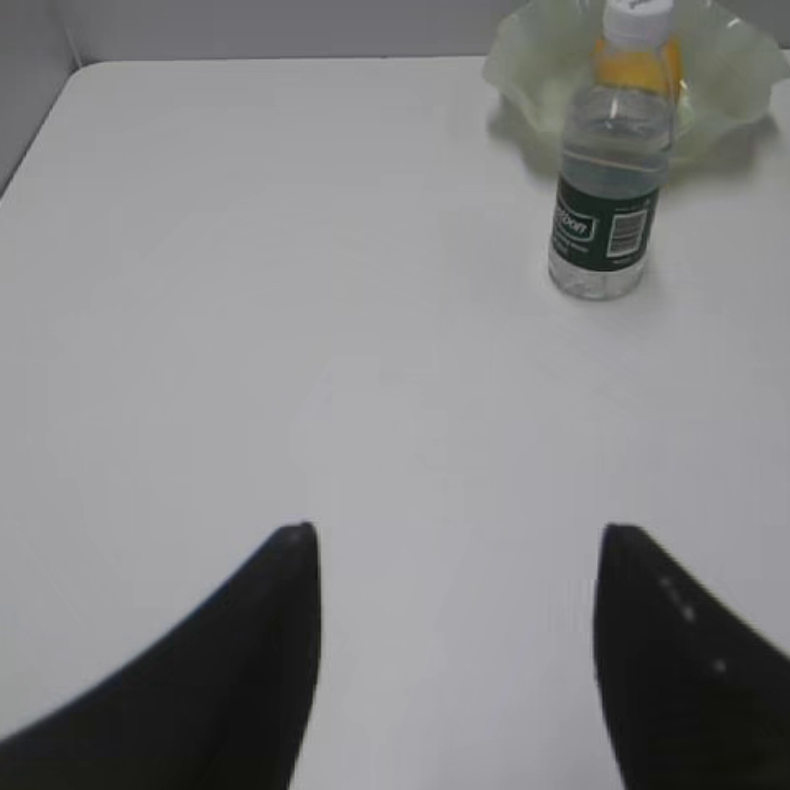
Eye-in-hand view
From the hand's current position, the bottle is to the right.
The forward offset of the bottle from the gripper's fingertips along the tool axis is 330 mm.
In this camera frame, the fingers aim at the bottle once they move up.
